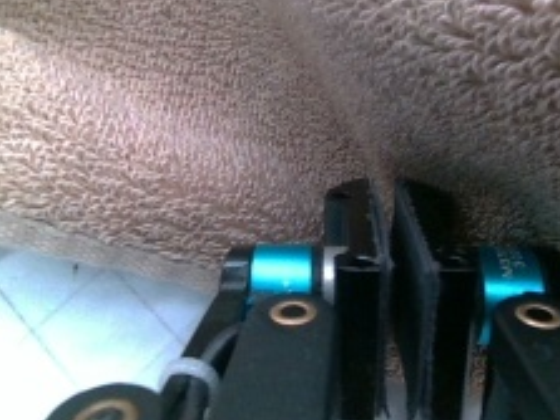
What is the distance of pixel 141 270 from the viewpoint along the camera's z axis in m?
0.10

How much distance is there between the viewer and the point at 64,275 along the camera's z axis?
12.1 centimetres

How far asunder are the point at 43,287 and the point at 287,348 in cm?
7.4

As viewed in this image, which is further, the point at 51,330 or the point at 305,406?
the point at 51,330

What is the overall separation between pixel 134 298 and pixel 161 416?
1.68 inches

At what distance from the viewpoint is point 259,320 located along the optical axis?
0.232 ft

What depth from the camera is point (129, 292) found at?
0.331 ft

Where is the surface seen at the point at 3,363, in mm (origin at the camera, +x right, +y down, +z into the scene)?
(-54, 30, 113)

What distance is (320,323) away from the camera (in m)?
0.07

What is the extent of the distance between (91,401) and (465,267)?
0.05 metres

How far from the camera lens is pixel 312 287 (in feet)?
0.27

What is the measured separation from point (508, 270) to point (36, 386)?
0.09m

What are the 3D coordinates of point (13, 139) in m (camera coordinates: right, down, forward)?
(-0.044, -0.012, 0.094)

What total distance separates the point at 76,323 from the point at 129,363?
15mm

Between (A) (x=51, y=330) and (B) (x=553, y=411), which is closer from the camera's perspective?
(B) (x=553, y=411)

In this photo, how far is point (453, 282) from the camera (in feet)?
0.25

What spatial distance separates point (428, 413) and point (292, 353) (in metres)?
0.03

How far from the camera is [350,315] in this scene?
0.08 metres

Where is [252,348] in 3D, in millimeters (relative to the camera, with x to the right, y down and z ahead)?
(-3, 17, 66)

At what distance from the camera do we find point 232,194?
0.316 feet
